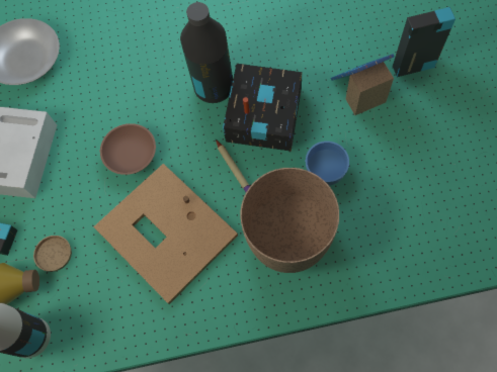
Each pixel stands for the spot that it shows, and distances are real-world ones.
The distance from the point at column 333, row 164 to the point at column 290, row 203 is 0.092 m.
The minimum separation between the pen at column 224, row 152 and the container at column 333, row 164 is 0.088 m.
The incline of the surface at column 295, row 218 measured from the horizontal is 0 degrees.
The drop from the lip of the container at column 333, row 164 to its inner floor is 0.022 m.
